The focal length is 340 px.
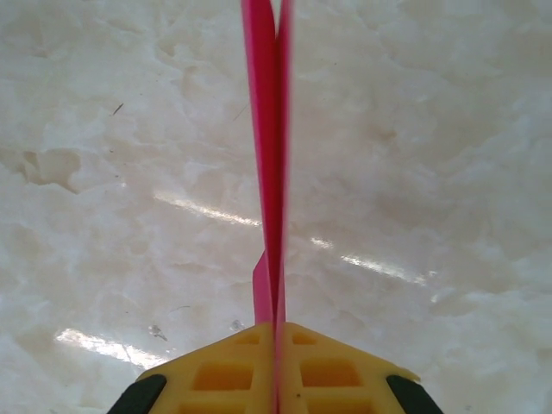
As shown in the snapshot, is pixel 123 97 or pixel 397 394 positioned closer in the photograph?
pixel 397 394

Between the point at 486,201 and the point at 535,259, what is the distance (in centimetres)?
4.8

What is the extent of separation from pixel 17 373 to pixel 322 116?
259 mm

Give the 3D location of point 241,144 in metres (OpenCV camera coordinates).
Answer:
(-0.022, -0.043, 0.219)

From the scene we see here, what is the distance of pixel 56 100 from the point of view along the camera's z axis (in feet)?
0.727

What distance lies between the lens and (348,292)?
216mm

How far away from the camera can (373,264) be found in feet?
0.708

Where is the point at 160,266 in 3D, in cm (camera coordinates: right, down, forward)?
(-7.5, 3.6, 21.8)

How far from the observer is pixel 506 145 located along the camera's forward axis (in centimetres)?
21.6

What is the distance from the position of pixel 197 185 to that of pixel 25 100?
12.9 cm

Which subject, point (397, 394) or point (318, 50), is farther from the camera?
point (318, 50)

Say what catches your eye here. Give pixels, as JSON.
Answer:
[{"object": "paper plane", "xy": [274, 129]}]

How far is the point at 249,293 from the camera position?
0.217m

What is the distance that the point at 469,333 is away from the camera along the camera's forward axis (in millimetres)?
214

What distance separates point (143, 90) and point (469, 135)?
0.701 feet

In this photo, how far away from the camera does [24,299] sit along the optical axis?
8.66 inches

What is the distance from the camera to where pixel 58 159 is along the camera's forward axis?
221mm
